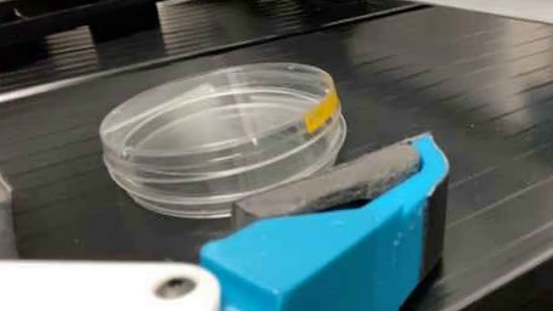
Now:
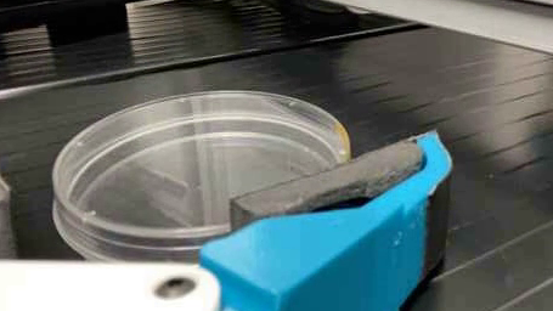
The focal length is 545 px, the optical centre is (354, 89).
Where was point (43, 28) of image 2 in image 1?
[86, 29]
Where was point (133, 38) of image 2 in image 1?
[164, 32]
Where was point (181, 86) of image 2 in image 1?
[208, 70]
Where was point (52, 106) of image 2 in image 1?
[101, 92]
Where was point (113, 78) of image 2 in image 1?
[150, 67]
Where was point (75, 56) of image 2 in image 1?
[116, 51]
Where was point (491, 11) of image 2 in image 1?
out of view
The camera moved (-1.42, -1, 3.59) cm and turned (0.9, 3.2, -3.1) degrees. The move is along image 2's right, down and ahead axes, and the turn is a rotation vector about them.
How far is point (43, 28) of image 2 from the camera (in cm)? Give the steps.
Same point in image 1: (86, 29)
Lens distortion: small
Corrected for the turn = (86, 29) rotated by (-0.9, -3.2, 3.1) degrees = (51, 20)
Parallax in x = 51 - 43 = 8 px, too small to triangulate
Estimated depth ≈ 37.8 cm
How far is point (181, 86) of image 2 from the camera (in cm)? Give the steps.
Same point in image 1: (208, 70)
Lens distortion: small
Corrected for the turn = (208, 70) rotated by (-0.9, -3.2, 3.1) degrees = (176, 69)
Parallax in y = 69 - 86 = -17 px
Pixels from centre = 69 - 89 = -20 px
Depth = (focal length * move down - pixels from centre * move ahead) / parallax = (545 * (-1) - (-20) * 3.59) / (-17) = (-545 - (-71.8)) / (-17) = -473.2 / (-17) = 27.8 cm
